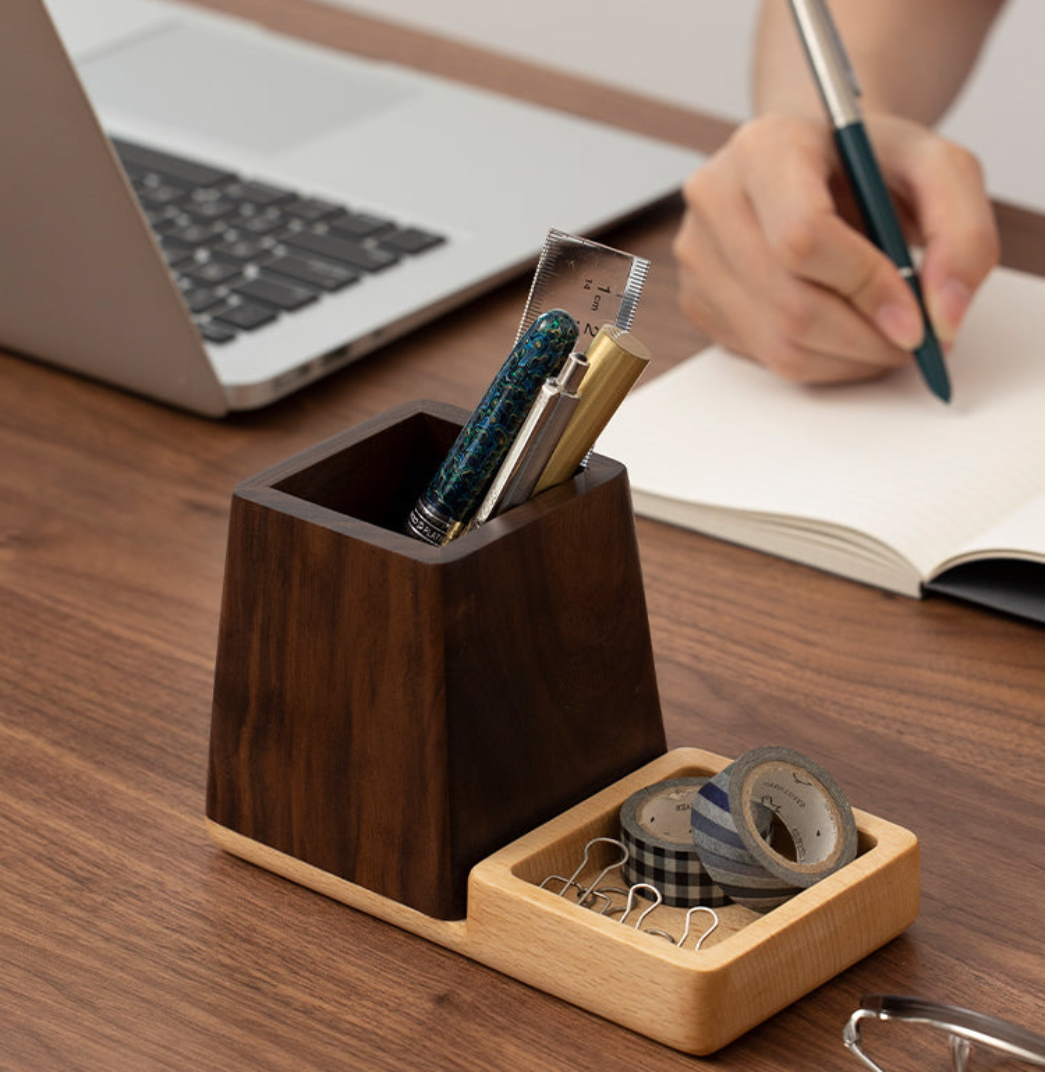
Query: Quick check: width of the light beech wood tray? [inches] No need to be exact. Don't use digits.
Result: three inches
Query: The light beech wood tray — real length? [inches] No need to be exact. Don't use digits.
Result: seven inches
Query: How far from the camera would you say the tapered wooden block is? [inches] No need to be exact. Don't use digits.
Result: twenty-seven inches
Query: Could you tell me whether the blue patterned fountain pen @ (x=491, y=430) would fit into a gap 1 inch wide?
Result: yes
